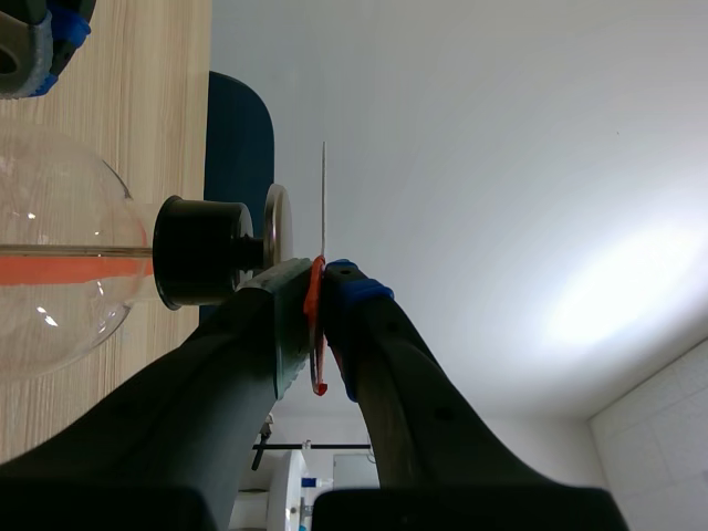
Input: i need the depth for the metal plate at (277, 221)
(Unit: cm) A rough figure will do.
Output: Around 14 cm.
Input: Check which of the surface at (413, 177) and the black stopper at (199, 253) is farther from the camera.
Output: My answer is the surface at (413, 177).
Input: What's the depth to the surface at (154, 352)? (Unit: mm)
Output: It's 407 mm away.
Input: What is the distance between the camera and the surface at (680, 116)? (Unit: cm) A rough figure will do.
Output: Close to 101 cm.
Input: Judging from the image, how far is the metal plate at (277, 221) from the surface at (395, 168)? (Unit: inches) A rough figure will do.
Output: Around 40 in.
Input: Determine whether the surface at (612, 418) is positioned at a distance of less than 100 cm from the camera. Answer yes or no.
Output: no
